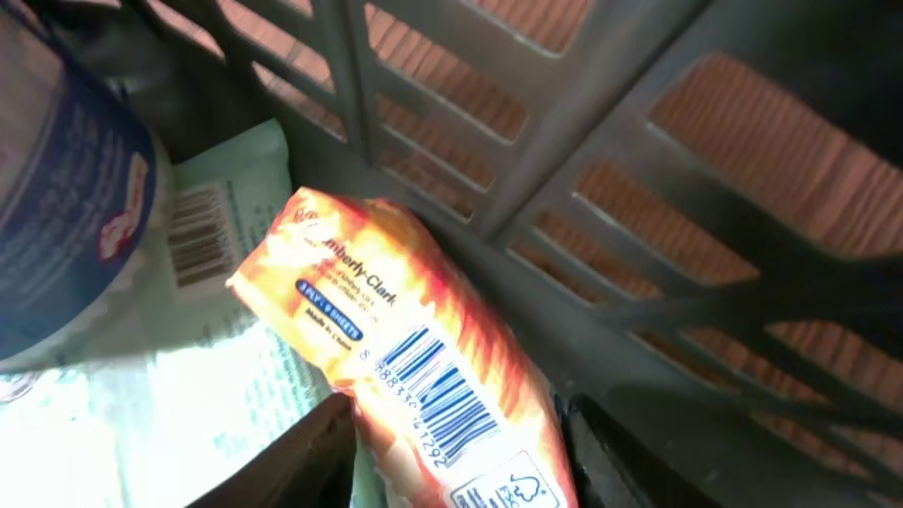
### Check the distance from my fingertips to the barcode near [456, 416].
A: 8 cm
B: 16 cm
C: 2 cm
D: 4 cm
C: 2 cm

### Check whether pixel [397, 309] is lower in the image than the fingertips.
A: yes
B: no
B: no

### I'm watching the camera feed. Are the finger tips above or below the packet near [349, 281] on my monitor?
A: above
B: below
B: below

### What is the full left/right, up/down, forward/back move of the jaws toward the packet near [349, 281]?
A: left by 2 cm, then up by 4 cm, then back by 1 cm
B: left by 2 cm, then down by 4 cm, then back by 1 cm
A: left by 2 cm, then up by 4 cm, then back by 1 cm

